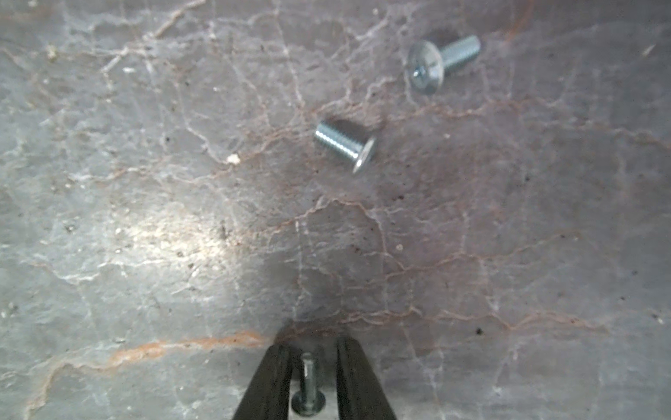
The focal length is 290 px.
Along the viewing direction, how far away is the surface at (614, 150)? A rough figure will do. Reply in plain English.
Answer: Somewhere near 0.09 meters.
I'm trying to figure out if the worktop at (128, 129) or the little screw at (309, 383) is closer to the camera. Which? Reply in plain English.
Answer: Looks like the worktop.
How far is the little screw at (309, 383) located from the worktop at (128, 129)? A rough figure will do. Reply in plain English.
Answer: Around 0.09 meters, point to point.
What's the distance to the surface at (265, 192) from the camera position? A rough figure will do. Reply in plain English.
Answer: Close to 0.08 meters.
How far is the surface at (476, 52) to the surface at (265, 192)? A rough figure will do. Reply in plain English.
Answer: It comes to 0.06 meters.
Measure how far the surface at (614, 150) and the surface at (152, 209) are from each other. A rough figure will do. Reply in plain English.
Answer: Somewhere around 0.13 meters.
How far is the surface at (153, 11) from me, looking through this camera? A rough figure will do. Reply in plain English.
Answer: About 0.07 meters from the camera.
